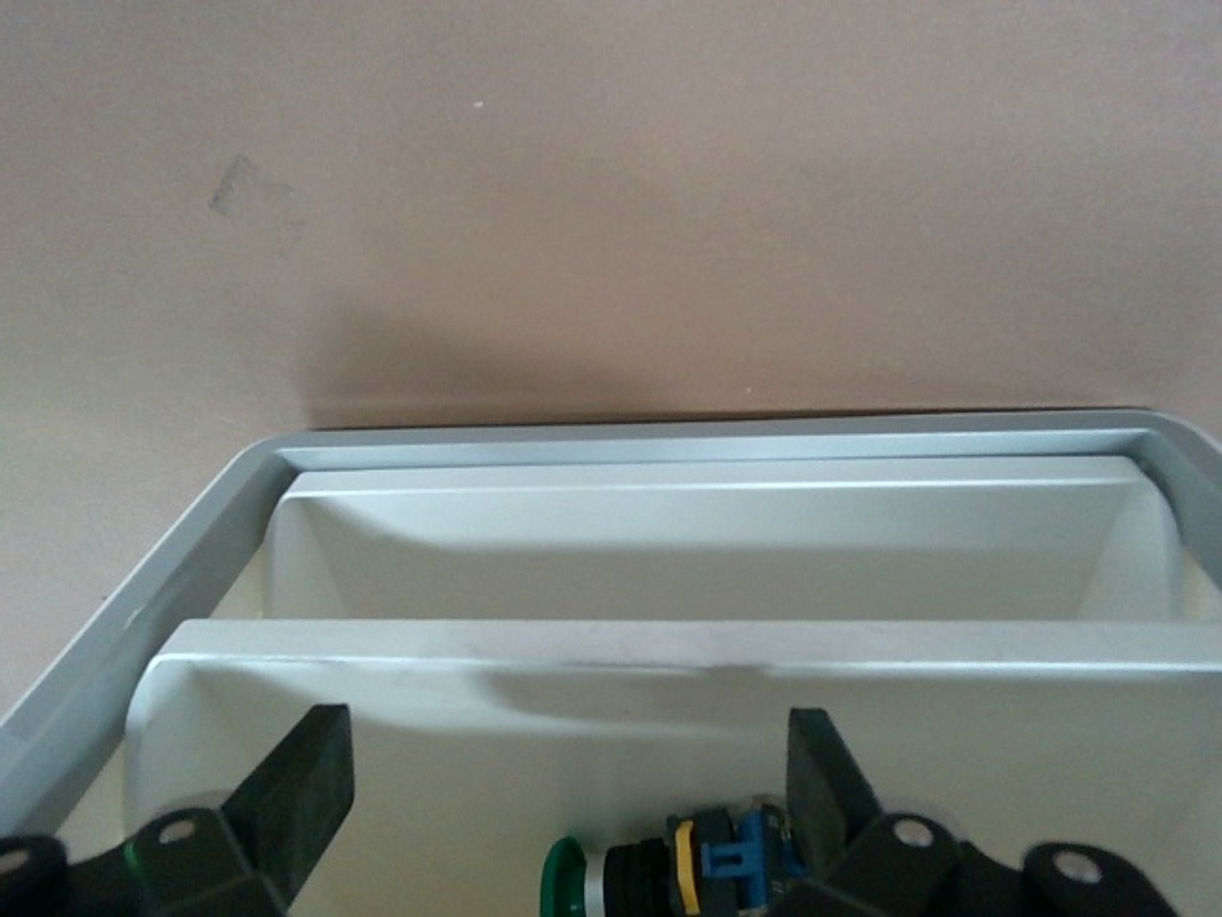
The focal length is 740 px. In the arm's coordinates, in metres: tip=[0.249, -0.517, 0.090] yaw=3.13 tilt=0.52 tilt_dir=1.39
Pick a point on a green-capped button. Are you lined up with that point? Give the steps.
Green-capped button: pixel (657, 883)
Going straight down, the gripper lands at: (576, 711)
Error right in the image ≈ 0.021 m
Error up in the image ≈ -0.049 m
Image right, in the arm's axes = (cos(yaw), sin(yaw)) = (cos(3.13), sin(3.13)) = (-1.000, 0.012)
Image up, in the arm's axes = (-sin(yaw), cos(yaw)) = (-0.012, -1.000)
Move = error right × image right + error up × image up = 0.021 × (-1.000, 0.012) + (-0.049) × (-0.012, -1.000) = (-0.020, 0.049) m
New position = tip + move = (0.249, -0.517) + (-0.020, 0.049) = (0.229, -0.468) m
Length of the move = √((-0.020)² + 0.049²) = 0.053 m
Lined up (within 0.02 m)? 0.053 ≥ 0.02, so no
